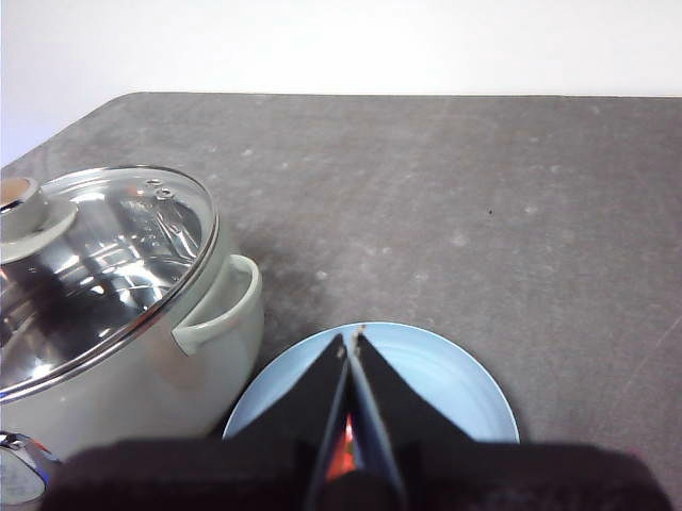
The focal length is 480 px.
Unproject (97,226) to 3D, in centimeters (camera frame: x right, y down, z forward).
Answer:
(-22.0, -2.4, 42.1)

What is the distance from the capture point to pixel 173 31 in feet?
2.82

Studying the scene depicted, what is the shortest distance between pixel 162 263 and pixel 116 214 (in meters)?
0.06

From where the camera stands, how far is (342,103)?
78.3cm

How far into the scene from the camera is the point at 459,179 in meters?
0.57

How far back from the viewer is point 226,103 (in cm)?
85.9

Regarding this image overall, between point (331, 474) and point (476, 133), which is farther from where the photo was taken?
point (476, 133)

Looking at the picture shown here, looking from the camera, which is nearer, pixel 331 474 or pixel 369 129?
pixel 331 474

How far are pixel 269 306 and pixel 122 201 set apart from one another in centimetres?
15.9

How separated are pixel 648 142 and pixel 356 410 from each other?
0.59 m

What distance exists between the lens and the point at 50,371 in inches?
10.19

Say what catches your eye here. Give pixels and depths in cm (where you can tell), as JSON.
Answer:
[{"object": "pumpkin", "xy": [341, 457]}, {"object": "lid", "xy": [101, 257], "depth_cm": 42.9}, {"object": "plate", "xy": [448, 377], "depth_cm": 36.4}]

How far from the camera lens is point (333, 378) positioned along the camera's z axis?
101mm

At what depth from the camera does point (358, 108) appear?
75.9cm

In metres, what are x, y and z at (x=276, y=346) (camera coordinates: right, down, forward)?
(-0.064, 0.082, 0.423)

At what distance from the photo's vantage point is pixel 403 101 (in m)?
0.75

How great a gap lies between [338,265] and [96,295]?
22.4 cm
